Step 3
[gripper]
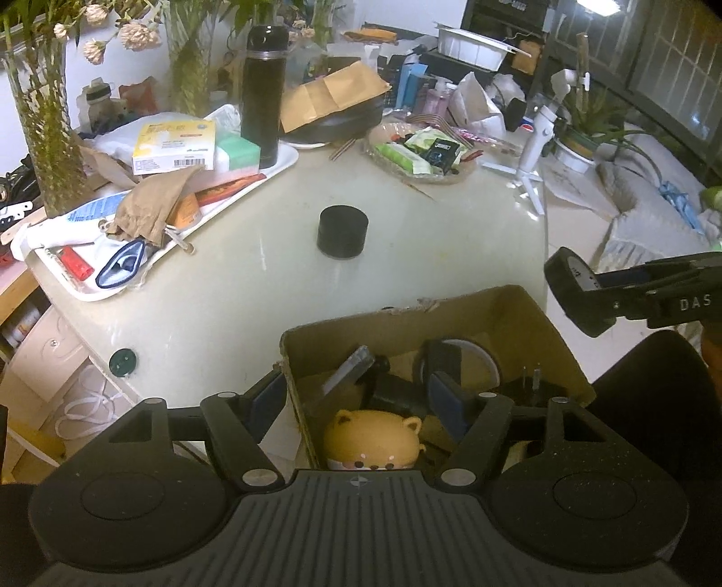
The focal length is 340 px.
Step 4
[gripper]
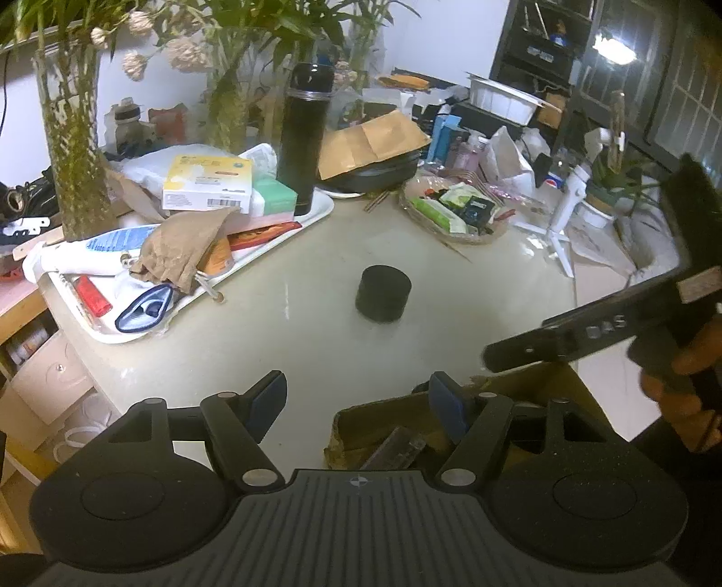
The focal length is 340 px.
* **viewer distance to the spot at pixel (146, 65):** 17cm
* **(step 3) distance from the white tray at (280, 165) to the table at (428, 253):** 28cm
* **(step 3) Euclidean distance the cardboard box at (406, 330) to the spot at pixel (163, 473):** 24cm
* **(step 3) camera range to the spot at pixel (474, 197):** 57cm
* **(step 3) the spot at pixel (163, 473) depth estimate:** 6cm
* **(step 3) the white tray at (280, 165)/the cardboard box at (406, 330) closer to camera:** The cardboard box
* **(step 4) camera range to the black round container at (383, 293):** 35cm
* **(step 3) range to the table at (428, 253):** 43cm
